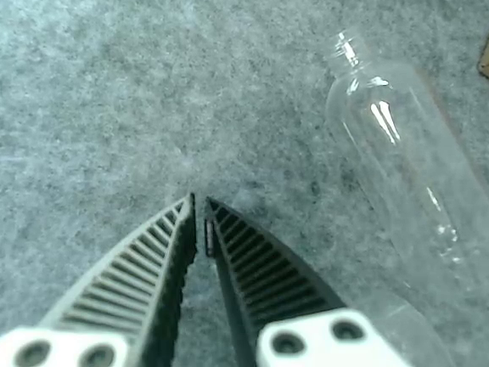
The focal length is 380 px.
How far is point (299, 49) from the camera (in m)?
0.163
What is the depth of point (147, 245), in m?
0.107
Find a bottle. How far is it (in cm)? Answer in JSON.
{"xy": [418, 180], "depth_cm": 16.6}
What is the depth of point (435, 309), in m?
0.160
